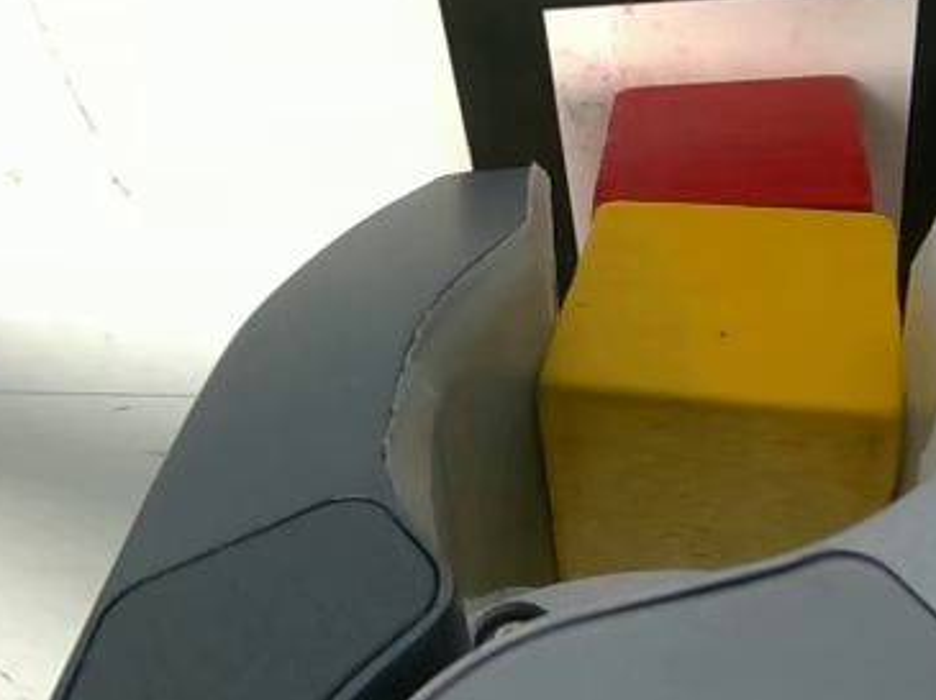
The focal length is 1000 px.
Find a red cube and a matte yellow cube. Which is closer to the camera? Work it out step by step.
Red cube: pixel (734, 144), depth ≈ 15.8 cm
Matte yellow cube: pixel (729, 380), depth ≈ 11.0 cm
Depths: 11.0 < 15.8
Answer: matte yellow cube
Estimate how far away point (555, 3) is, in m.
0.17
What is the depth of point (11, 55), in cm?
19.4
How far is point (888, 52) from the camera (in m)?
0.17
